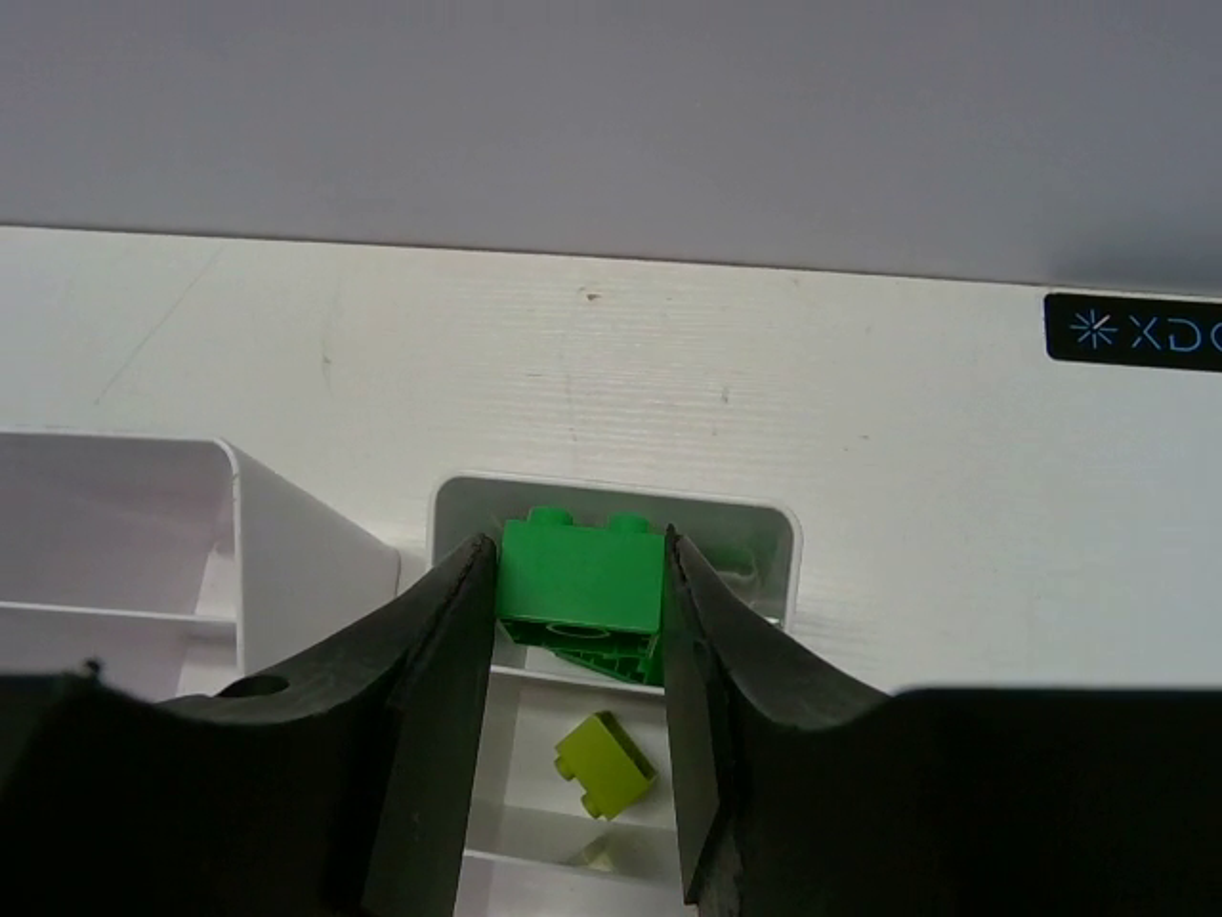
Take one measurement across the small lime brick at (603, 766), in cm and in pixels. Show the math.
Physical span ≈ 3.3 cm
Opposite edges: (574, 728), (632, 805)
Span in the image = √((632 - 574)² + (805 - 728)²) = 96 px
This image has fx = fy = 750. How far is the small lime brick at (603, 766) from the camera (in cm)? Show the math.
Depth = focal length · physical span / span in the image = 750 · 3.3 / 96 = 25.8 cm
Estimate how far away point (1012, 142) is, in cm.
26.6
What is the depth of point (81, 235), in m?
0.404
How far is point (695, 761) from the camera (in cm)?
8.7
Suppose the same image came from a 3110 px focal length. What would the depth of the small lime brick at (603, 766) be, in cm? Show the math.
Depth = focal length · physical span / span in the image = 3110 · 3.3 / 96 = 106.9 cm
